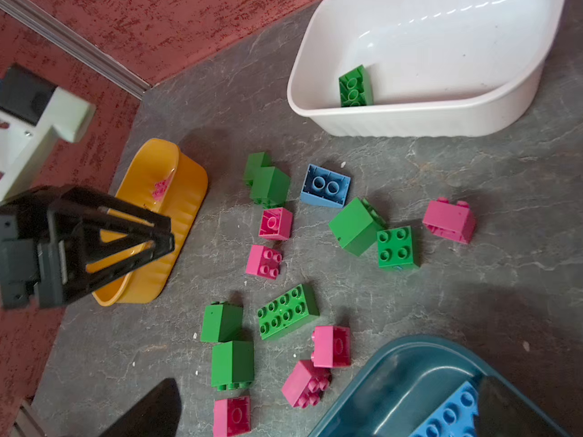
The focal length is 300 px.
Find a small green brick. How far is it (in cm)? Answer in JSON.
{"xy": [357, 225], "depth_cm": 27.9}
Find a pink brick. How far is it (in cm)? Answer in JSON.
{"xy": [330, 338], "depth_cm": 26.1}
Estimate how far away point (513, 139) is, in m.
0.256
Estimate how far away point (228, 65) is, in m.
0.584
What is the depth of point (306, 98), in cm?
35.3
